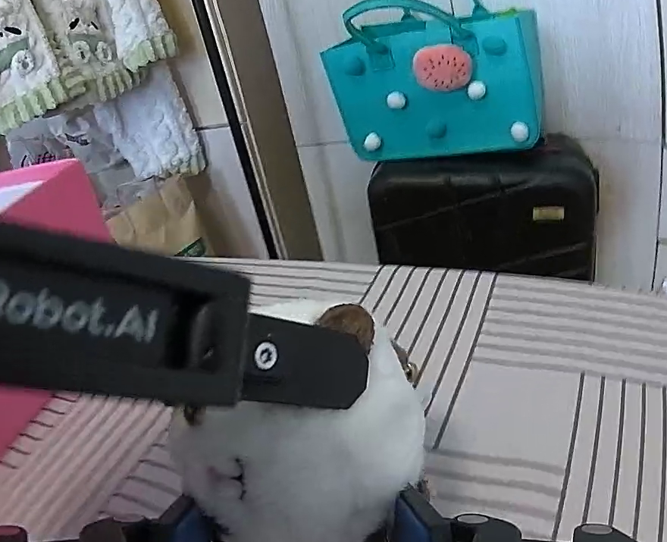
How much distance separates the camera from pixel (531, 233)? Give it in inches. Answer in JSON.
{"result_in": 31.8}

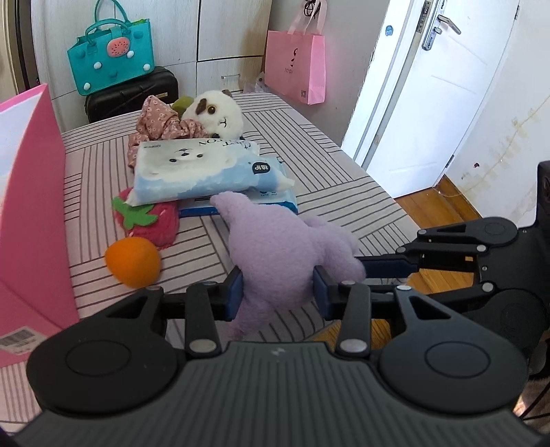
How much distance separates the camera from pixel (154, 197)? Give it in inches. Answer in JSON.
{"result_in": 7.4}

